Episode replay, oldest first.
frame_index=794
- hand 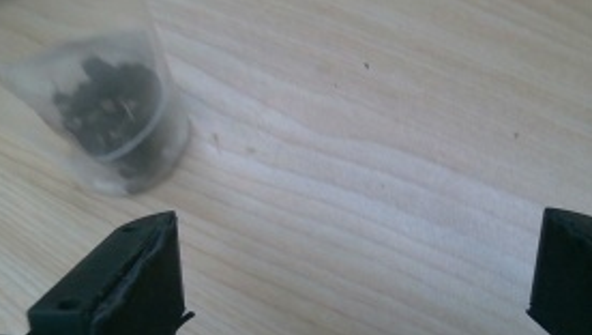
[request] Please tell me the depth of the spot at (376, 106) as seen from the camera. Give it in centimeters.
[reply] 18.5 centimetres from the camera.
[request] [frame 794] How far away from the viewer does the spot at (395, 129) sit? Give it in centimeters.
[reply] About 17.9 centimetres from the camera.
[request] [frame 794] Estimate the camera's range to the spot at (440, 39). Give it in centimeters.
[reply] It's roughly 19.8 centimetres from the lens.
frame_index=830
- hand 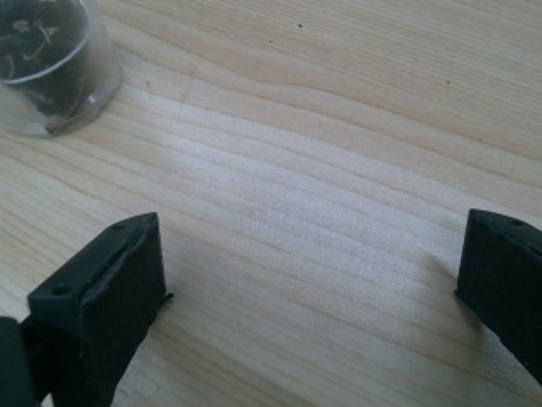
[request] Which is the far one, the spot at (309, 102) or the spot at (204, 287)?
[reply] The more distant is the spot at (309, 102).
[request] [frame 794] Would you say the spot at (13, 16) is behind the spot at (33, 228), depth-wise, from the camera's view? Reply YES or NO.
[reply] YES.
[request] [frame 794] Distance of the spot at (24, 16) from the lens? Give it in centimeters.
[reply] Looks like 22.6 centimetres.
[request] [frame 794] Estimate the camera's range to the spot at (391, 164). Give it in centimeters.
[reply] Close to 17.3 centimetres.
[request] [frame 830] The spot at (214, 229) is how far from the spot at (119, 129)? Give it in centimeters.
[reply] The distance is about 5.3 centimetres.
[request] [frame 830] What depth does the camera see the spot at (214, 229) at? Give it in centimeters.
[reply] Roughly 11.2 centimetres.
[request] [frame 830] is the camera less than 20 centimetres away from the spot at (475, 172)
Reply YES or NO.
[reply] YES.
